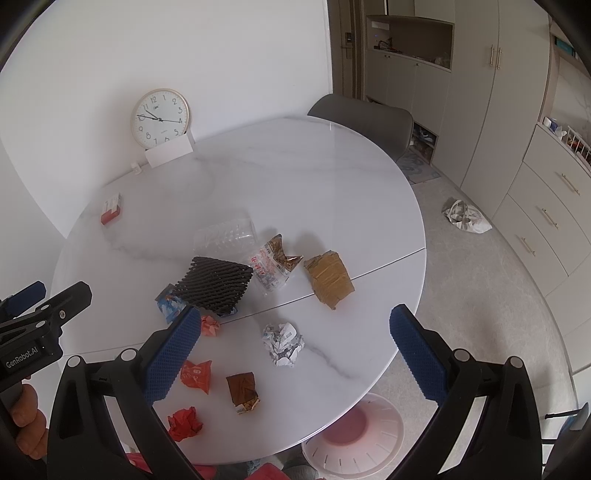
* **lens-to-spot at pixel 328,151 distance:** 652mm.
* **additional distance the spot at pixel 344,51 beyond the spot at pixel 313,76:** 1177mm.
* **true distance the spot at pixel 344,51 to the spot at pixel 338,236:** 2778mm.
* **which nearer the spot at pixel 393,178 or the spot at pixel 334,71:** The spot at pixel 393,178.
* **the spot at pixel 338,236 distance from viewpoint:** 450mm.
